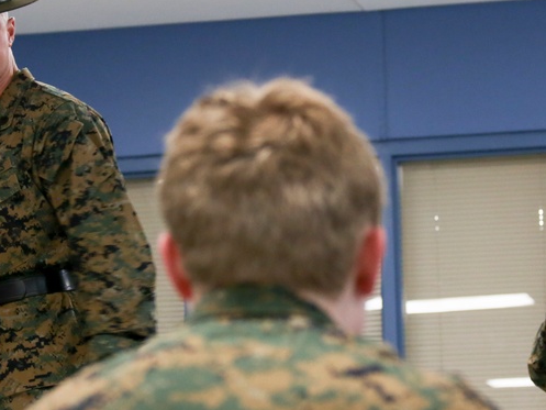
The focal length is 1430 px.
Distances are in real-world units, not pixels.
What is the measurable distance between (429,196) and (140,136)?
5.09 ft

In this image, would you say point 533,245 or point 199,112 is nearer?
point 199,112

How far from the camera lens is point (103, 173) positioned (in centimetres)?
278

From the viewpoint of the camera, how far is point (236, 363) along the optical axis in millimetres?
1150

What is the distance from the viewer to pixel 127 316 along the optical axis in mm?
2635

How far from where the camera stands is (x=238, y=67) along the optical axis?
7.47 metres

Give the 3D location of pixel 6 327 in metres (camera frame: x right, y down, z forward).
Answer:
(-0.53, 0.24, 2.82)

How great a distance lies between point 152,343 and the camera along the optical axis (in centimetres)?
122

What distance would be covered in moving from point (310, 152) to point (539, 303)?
242 inches

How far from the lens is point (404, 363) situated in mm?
1176

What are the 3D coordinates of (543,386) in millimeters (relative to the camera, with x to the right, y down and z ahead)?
(1019, 683, 5396)

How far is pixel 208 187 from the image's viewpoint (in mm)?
1217

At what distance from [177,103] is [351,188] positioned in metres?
6.38

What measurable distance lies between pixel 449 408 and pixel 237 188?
0.25m

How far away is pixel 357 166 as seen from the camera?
124 cm

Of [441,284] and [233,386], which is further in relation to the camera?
[441,284]

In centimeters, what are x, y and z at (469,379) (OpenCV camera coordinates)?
(99, 88, 720)

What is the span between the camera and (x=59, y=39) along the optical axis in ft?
25.4

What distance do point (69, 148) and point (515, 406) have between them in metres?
4.77

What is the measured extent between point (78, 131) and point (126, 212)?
0.68 feet

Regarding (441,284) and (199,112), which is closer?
(199,112)

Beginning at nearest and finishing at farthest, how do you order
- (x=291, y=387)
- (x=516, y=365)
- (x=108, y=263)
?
1. (x=291, y=387)
2. (x=108, y=263)
3. (x=516, y=365)

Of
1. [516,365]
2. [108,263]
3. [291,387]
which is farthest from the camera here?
[516,365]
